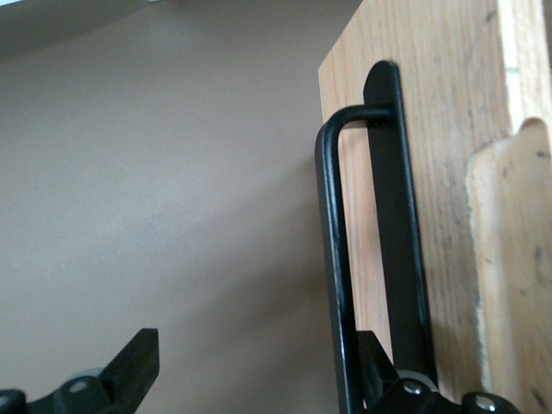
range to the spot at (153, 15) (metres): 0.380
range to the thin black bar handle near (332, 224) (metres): 0.135
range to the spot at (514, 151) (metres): 0.104
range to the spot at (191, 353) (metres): 0.366
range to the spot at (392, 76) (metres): 0.150
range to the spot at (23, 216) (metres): 0.343
